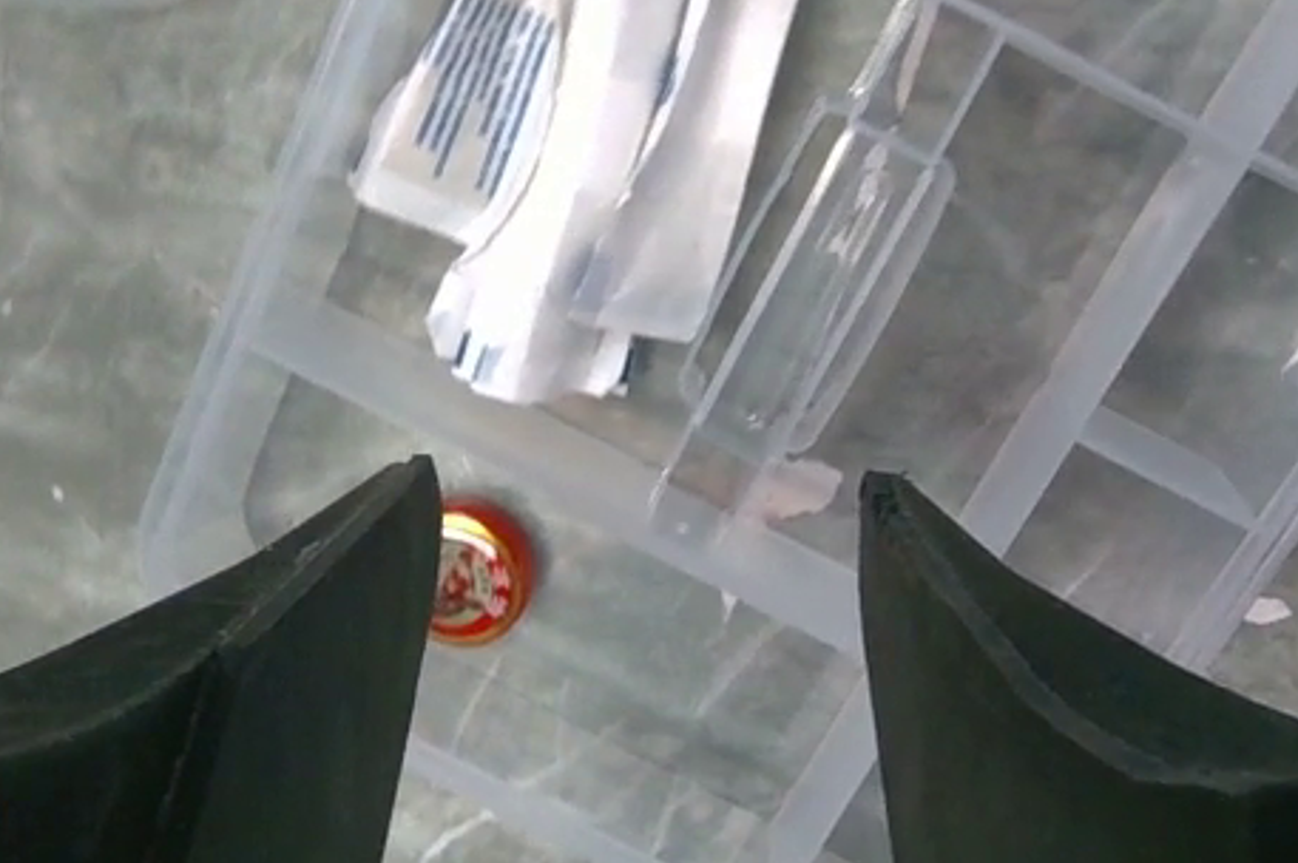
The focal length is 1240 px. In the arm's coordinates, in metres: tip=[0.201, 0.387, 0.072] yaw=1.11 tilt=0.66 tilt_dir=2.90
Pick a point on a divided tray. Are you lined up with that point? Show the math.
Divided tray: at (1282, 92)
Going straight down, the gripper lands at: (718, 373)
Gap right in the image ≈ 0.084 m
Gap up in the image ≈ 0.046 m
Image right, in the arm's axes = (cos(yaw), sin(yaw)) = (cos(1.11), sin(1.11)) = (0.445, 0.896)
Image up, in the arm's axes = (-sin(yaw), cos(yaw)) = (-0.896, 0.445)
Move = gap right × image right + gap up × image up = 0.084 × (0.445, 0.896) + 0.046 × (-0.896, 0.445) = (-0.004, 0.096) m
Target = tip + move = (0.201, 0.387) + (-0.004, 0.096) = (0.197, 0.483) m
Distance to move = √((-0.004)² + 0.096²) = 0.096 m
Lined up (within 0.02 m)? 0.096 ≥ 0.02, so no
